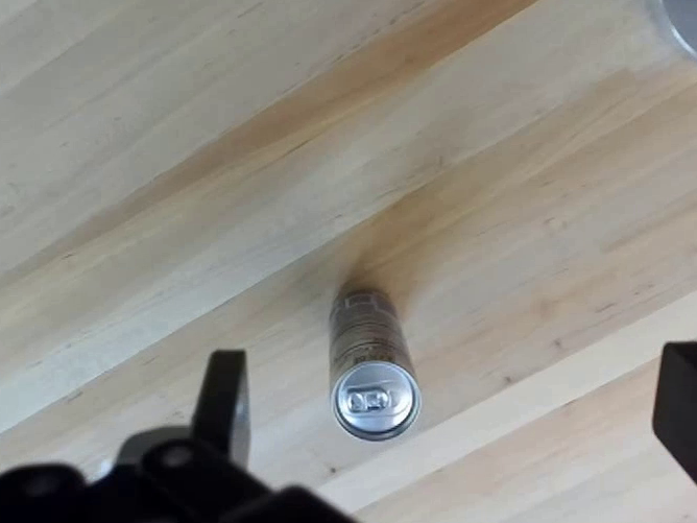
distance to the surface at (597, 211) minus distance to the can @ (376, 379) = 0.104 m
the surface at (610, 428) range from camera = 0.570 m
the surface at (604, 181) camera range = 0.523 m
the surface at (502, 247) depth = 0.532 m
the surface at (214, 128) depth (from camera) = 0.507 m
